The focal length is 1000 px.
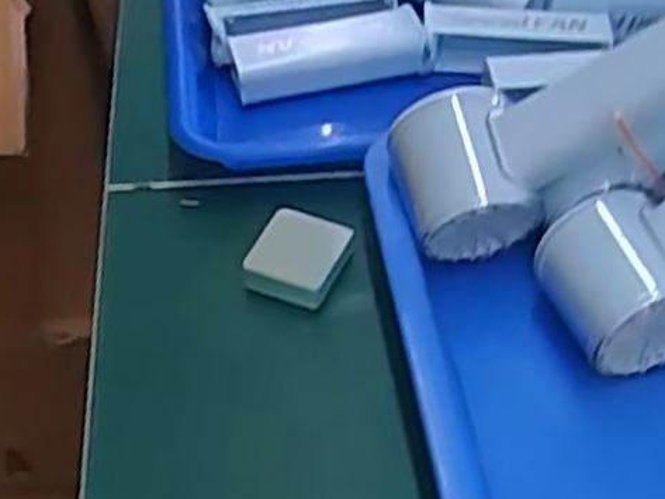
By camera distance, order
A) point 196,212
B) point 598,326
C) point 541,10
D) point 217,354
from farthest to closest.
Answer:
point 541,10 > point 196,212 > point 217,354 > point 598,326

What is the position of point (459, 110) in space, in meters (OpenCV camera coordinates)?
(0.053, -0.058, 0.420)

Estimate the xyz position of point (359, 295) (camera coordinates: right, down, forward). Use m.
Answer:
(0.012, 0.021, 0.439)

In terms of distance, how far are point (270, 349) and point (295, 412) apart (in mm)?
35

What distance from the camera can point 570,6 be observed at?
1.807ft

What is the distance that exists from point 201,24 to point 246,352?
22.7cm

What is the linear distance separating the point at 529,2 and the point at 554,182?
0.17m

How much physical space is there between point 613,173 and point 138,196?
224 millimetres

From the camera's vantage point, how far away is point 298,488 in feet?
1.24

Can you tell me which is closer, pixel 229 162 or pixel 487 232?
pixel 487 232

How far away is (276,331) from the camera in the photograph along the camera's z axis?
1.416 ft

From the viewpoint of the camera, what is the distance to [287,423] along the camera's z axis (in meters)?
0.40

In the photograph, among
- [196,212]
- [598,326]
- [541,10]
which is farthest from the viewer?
[541,10]

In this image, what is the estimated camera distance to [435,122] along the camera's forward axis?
430mm

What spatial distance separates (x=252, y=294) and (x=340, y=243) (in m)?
0.04

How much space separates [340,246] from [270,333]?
5.0 cm

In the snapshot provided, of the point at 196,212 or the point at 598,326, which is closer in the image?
the point at 598,326

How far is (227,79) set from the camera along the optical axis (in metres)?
0.55

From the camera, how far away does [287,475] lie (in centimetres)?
38.2

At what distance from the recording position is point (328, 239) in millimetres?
447

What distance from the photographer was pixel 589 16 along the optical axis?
0.55m

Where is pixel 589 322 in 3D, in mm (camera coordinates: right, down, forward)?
(101, 29, 385)
